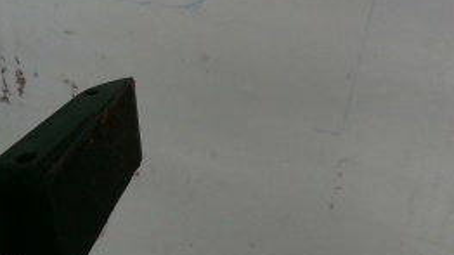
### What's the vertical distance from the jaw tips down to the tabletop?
The tips are 9.8cm up.

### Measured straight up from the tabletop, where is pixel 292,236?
Its height is 0.0cm.

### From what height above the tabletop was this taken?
It's 20.4cm up.

